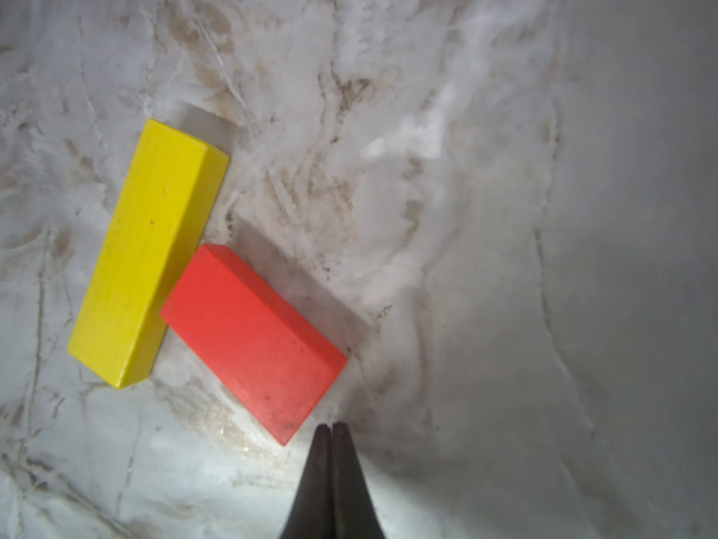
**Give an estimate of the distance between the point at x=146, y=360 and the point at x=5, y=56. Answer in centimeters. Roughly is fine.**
About 16cm, straight-line.

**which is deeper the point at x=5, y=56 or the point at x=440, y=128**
That's the point at x=5, y=56.

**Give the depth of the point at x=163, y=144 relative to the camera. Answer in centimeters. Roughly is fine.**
Depth: 10cm.

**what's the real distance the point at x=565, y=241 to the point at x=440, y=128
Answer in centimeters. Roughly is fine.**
About 5cm.

